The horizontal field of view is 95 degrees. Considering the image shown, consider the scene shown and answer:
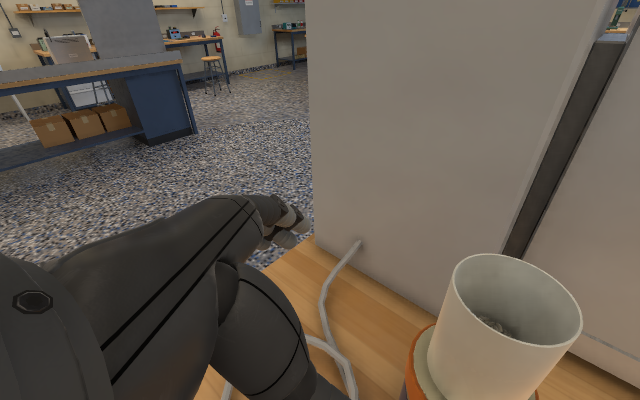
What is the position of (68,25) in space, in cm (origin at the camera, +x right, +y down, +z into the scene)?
(-403.7, -280.1, 471.2)

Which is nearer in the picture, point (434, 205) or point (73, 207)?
point (434, 205)

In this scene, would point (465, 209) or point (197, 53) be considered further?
point (197, 53)

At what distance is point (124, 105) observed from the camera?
350.0 centimetres

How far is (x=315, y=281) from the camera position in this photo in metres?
0.556

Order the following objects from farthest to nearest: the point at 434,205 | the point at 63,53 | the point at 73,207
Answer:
the point at 63,53, the point at 73,207, the point at 434,205

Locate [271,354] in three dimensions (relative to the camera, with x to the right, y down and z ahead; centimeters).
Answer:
(-1.2, 3.9, 7.5)

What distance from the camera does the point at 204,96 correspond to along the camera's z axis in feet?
18.096

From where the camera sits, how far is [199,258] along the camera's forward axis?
0.228 ft

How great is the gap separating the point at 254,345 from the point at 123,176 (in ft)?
11.377

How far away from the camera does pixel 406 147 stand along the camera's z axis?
38.6cm

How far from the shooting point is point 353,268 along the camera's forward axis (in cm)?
58.1

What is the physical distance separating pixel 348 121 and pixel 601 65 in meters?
0.279

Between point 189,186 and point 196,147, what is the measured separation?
94.9 cm

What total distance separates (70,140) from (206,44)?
4220mm

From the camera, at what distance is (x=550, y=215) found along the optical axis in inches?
14.20

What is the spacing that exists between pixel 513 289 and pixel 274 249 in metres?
1.834

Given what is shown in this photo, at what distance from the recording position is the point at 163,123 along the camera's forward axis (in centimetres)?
355.0

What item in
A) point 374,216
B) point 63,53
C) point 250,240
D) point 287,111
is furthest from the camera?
point 287,111

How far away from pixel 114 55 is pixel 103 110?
2.083 feet

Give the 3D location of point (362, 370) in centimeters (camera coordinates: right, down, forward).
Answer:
(6.1, 24.3, 41.9)

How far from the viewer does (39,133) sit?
292.1 centimetres

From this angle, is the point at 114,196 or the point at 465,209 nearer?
the point at 465,209
